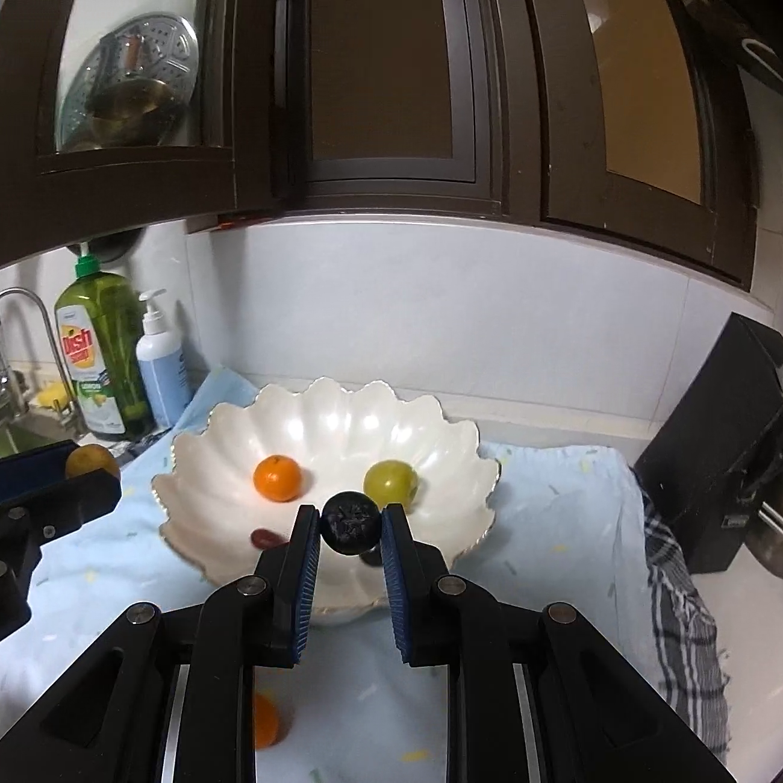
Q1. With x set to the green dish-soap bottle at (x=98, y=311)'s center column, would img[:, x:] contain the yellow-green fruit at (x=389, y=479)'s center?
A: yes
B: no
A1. A

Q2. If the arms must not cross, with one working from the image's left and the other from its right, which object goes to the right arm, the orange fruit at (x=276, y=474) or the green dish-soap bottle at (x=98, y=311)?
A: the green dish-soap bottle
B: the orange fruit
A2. B

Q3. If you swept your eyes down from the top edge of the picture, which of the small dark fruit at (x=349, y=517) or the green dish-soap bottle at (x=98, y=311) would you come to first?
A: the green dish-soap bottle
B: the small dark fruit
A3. A

